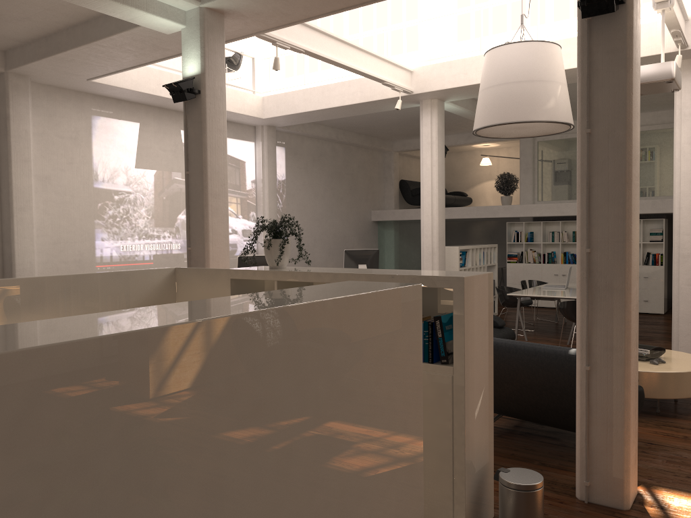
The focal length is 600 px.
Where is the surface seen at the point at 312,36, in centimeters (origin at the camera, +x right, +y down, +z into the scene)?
(-51, -346, 930)

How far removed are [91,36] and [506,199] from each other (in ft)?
44.2

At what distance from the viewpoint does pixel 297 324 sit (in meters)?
2.67

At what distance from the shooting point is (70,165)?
37.0 feet

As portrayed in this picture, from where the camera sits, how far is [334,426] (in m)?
2.91

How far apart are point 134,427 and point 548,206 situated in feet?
52.7

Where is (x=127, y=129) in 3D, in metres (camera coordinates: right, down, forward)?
(-4.47, -2.65, 12.26)

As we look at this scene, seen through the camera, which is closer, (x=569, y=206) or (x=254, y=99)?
(x=254, y=99)

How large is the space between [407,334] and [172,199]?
423 inches

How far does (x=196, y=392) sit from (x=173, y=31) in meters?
6.52

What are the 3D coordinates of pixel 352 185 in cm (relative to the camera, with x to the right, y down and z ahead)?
(23, -235, 1901)

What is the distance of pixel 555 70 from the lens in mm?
7936

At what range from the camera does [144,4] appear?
6.89 meters

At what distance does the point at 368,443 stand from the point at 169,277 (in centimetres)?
333

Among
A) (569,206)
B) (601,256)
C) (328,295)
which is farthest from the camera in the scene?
(569,206)

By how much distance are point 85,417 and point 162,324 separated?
1.29ft

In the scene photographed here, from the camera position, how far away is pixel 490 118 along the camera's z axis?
8.08 meters

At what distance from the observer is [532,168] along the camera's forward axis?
17.7m

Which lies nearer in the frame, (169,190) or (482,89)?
(482,89)

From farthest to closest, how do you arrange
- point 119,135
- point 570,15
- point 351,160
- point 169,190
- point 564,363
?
point 351,160 > point 169,190 > point 119,135 > point 570,15 > point 564,363

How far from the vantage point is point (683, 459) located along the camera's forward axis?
5.77 meters

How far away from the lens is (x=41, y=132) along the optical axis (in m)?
10.8

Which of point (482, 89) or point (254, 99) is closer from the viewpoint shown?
point (482, 89)
